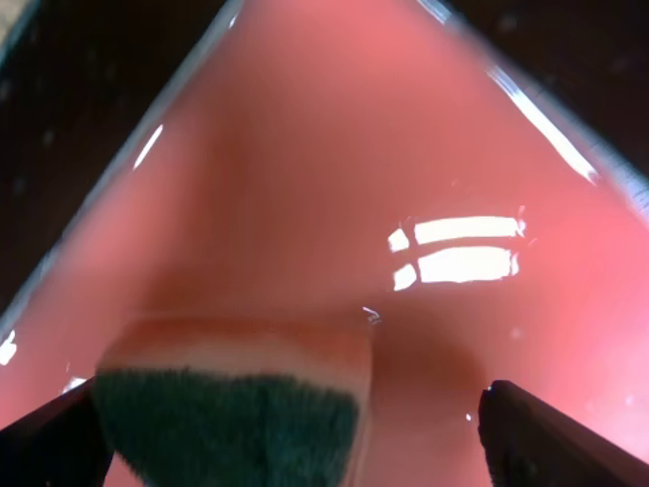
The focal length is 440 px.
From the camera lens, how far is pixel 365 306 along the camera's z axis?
100mm

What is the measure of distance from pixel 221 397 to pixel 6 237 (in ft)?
0.163

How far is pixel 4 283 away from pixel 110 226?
0.024 m

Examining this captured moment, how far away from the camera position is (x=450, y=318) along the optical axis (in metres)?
0.101

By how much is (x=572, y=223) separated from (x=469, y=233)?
23mm

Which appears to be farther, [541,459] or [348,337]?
[348,337]

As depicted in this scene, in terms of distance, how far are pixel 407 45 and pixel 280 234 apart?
0.048m

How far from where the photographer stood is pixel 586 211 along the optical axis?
0.324 feet

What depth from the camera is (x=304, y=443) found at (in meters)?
0.080

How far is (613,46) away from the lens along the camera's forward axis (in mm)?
75

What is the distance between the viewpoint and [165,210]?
94 mm

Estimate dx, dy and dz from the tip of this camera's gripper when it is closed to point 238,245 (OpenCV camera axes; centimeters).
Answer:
(-1.3, -3.3, 0.1)

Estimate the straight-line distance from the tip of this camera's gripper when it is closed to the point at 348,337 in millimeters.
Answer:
17

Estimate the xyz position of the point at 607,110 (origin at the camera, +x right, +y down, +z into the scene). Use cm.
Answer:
(5.4, -2.6, 8.7)

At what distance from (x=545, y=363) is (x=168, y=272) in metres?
0.088

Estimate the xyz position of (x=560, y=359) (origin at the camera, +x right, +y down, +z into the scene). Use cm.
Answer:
(5.4, 2.7, 10.3)

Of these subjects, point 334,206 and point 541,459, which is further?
point 334,206

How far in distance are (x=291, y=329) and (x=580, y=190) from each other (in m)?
0.070

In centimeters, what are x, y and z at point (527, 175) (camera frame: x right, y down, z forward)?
(4.4, -1.5, 9.7)

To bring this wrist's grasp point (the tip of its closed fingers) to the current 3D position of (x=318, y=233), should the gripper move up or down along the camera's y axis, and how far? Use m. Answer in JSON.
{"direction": "up", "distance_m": 0.036}

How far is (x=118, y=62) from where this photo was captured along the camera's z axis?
74 millimetres

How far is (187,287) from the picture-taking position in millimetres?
97

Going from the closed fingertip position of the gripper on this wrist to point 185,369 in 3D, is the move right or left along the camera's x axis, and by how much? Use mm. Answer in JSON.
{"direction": "left", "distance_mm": 20}

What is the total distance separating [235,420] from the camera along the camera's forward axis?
0.079 metres
